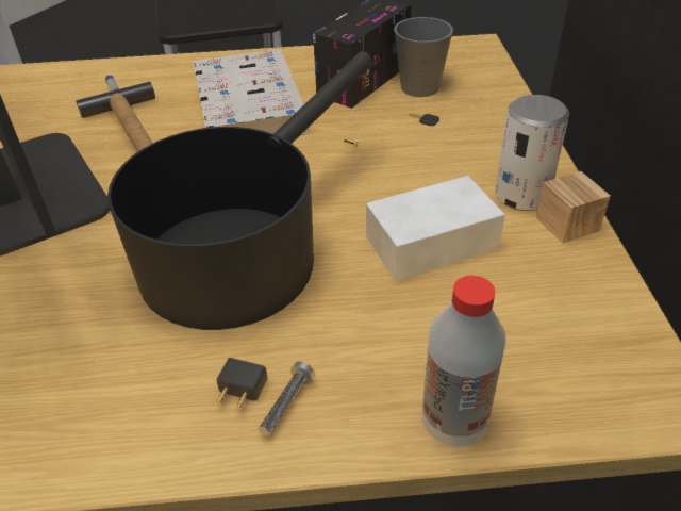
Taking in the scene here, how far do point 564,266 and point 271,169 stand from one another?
340 millimetres

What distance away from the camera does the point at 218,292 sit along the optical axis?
0.643 meters

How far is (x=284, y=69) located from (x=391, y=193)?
30.4 cm

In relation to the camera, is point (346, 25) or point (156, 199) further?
point (346, 25)

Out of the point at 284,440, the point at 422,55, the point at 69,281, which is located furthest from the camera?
the point at 422,55

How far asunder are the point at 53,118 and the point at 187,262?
517 mm

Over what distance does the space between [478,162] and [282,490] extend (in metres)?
0.510

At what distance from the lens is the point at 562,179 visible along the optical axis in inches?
30.18

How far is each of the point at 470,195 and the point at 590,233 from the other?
0.147 meters

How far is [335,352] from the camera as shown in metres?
0.655

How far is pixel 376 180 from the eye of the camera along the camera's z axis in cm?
86.1

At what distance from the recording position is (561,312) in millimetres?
686

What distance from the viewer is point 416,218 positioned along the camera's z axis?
0.723 m

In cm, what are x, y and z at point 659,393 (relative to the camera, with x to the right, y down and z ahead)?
(28.7, 12.4, 61.0)

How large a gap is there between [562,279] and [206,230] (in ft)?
1.317

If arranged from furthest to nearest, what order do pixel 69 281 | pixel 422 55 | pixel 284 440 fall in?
pixel 422 55, pixel 69 281, pixel 284 440

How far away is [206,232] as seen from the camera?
78.7cm

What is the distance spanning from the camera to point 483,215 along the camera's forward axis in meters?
0.724

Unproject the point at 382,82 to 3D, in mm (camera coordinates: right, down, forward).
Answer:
(64, -265, 1038)

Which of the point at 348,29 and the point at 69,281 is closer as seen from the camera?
the point at 69,281

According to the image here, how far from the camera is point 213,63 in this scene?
1.037 metres

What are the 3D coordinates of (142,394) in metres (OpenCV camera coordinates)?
(-0.183, 0.128, 0.624)
